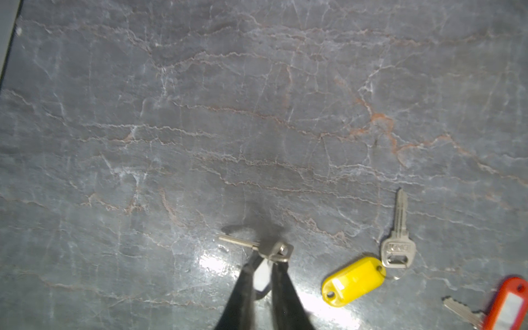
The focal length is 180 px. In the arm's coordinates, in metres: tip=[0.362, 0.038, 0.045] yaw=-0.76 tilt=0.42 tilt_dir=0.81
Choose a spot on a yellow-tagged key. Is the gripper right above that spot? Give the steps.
Yellow-tagged key: at (360, 277)
Spot straight below the gripper: (262, 237)
Gap right in the picture ≈ 0.071 m
Gap up in the picture ≈ -0.027 m
Picture right, in the arm's axes = (cos(yaw), sin(yaw)) = (cos(-0.76), sin(-0.76)) = (0.725, -0.689)
Picture up, in the arm's axes = (-sin(yaw), cos(yaw)) = (0.689, 0.725)
Move = gap right * picture right + gap up * picture up = 0.071 * (0.725, -0.689) + (-0.027) * (0.689, 0.725) = (0.033, -0.068) m
Target = tip + move = (0.362, 0.038) + (0.033, -0.068) = (0.395, -0.030) m
Length of the move = sqrt(0.033^2 + (-0.068)^2) = 0.076 m
Lined up (within 0.02 m)? 0.076 >= 0.02, so no
